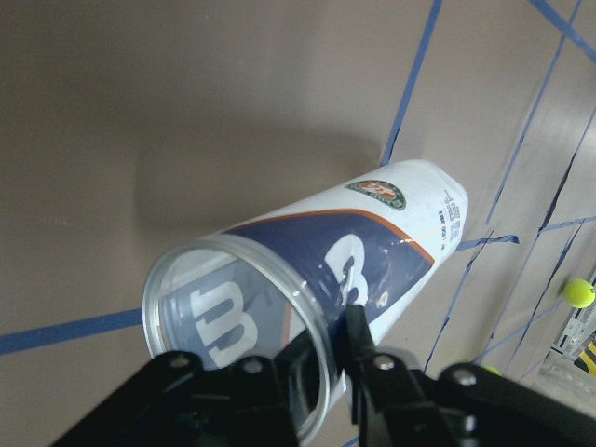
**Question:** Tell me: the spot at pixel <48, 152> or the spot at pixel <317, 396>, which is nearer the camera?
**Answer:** The spot at pixel <317, 396>.

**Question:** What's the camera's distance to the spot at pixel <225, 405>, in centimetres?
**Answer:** 10 centimeters.

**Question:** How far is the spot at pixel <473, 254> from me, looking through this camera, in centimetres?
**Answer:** 51 centimeters.

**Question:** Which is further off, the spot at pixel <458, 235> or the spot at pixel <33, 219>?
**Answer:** The spot at pixel <458, 235>.

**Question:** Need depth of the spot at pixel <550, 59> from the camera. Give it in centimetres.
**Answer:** 44 centimeters.

